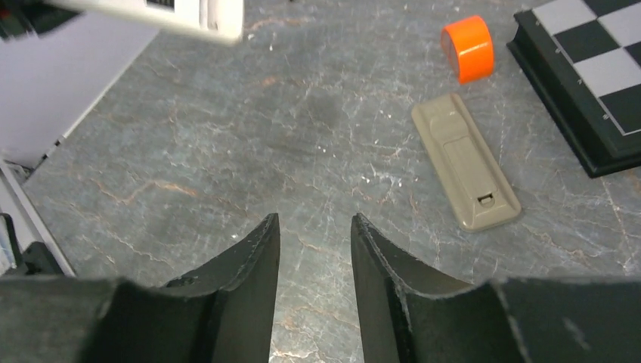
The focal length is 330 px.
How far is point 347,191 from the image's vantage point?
1.067ft

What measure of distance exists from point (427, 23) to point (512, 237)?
0.254 metres

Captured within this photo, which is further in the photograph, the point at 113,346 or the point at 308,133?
the point at 308,133

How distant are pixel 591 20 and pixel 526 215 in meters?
0.174

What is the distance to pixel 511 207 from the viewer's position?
255 millimetres

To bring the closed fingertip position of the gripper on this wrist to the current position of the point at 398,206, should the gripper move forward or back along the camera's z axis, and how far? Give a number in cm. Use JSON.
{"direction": "forward", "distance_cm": 15.4}

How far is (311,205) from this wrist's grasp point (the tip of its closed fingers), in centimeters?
18.3

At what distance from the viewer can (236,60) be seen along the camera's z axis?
1.480 ft

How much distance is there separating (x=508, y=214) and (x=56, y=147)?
2.136 ft

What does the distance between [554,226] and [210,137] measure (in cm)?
37.0

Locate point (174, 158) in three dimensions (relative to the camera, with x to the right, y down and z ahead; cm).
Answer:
(-18.4, -3.1, 41.7)

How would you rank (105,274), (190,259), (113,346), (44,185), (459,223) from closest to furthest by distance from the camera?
(113,346) → (459,223) → (190,259) → (105,274) → (44,185)

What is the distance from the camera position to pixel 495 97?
313 millimetres

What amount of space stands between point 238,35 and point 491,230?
10.08 inches

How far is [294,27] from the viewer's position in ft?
1.443

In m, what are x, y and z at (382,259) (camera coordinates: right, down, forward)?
(0.018, 0.021, 0.091)

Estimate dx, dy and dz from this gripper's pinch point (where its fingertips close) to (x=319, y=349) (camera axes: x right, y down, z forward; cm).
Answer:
(0.2, 12.6, 12.9)

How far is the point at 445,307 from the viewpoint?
44mm

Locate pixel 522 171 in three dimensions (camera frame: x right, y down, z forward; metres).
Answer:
(0.176, -0.010, 0.281)

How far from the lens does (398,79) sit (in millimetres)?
356

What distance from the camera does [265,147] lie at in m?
0.378

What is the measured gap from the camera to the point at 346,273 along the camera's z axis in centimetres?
29.5

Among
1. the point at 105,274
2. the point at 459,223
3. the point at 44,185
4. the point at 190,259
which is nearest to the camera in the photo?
the point at 459,223

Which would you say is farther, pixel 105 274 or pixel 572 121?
pixel 105 274

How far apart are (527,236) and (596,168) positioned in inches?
3.06

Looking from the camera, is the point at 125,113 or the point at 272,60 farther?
the point at 125,113

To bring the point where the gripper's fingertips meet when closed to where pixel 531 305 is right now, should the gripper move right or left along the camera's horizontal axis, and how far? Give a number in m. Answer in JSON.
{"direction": "right", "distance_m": 0.023}
